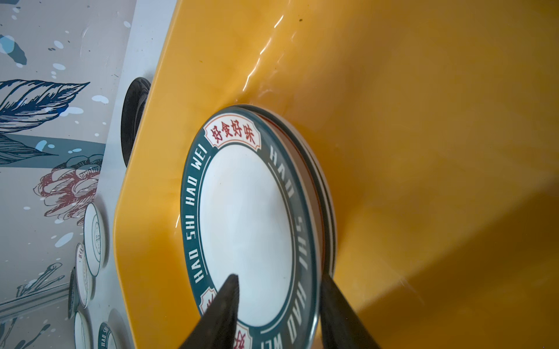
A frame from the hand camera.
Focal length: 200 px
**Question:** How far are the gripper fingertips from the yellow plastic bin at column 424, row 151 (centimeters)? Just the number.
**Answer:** 10.3

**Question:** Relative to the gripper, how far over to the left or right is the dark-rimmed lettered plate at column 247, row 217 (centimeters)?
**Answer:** left by 2.3

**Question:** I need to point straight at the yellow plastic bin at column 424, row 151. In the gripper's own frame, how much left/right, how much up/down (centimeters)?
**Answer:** right by 8.2; up by 4.8

